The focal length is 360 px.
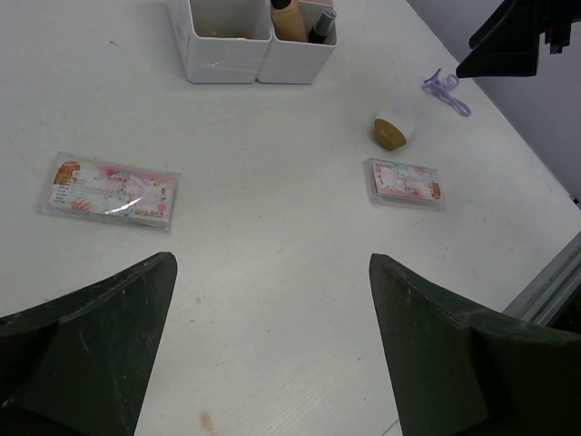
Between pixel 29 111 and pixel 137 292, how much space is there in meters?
0.35

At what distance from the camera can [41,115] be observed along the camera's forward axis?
14.23 inches

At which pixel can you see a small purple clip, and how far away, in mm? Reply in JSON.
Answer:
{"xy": [447, 89], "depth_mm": 606}

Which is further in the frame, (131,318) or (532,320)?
(532,320)

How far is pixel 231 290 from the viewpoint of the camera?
35.6 cm

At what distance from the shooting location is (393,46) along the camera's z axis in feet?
2.07

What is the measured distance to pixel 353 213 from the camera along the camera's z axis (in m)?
0.45

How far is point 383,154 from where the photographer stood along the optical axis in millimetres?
509

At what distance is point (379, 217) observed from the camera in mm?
458

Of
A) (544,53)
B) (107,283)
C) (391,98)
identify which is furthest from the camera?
(544,53)

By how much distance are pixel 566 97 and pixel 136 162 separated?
2.369ft

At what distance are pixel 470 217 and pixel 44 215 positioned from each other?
53.0 centimetres

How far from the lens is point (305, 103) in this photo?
1.635ft

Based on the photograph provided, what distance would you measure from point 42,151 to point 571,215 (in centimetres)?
77.9

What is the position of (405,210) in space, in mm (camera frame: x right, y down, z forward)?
(164, -15, 479)

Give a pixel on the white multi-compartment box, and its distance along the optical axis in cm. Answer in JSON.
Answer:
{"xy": [245, 41], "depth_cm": 40.7}

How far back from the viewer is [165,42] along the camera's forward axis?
0.46 m

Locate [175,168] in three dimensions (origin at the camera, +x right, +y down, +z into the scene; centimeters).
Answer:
(-11.8, -5.8, 38.9)

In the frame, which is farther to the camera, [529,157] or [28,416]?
[529,157]

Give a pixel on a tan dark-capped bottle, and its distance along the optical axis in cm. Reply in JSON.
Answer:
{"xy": [292, 18], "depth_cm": 40.4}
